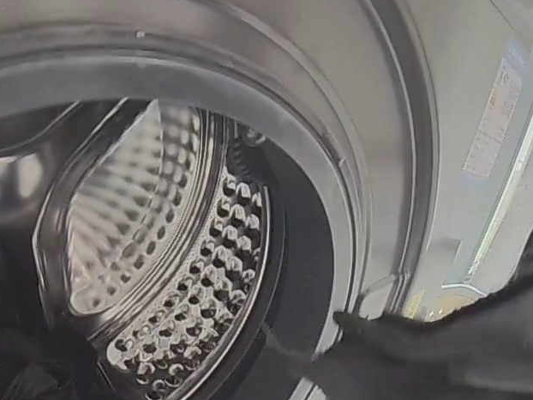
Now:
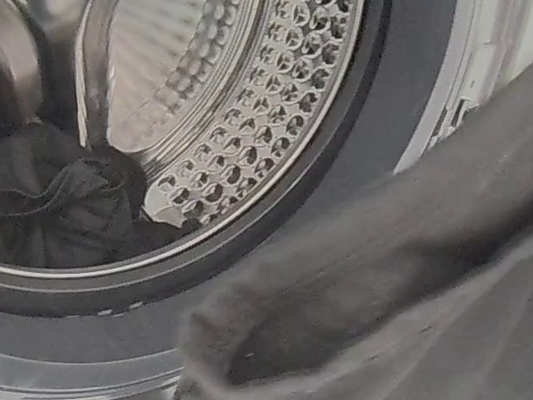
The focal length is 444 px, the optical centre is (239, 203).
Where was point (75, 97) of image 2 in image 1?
[36, 276]
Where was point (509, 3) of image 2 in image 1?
[404, 247]
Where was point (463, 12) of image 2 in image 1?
[342, 285]
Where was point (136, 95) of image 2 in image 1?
[93, 263]
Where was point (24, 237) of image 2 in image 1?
out of view
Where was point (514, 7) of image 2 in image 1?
[410, 247]
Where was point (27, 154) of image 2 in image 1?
out of view
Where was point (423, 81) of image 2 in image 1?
[312, 333]
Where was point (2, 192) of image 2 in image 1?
out of view
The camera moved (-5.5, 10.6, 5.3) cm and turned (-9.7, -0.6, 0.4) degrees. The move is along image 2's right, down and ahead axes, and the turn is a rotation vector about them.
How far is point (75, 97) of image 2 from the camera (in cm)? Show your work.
Match in image 1: (36, 276)
Lens distortion: too large to triangulate
Estimated depth ≈ 40.5 cm
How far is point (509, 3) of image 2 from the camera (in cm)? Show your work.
Match in image 1: (404, 247)
Lens distortion: too large to triangulate
Estimated depth ≈ 24.1 cm
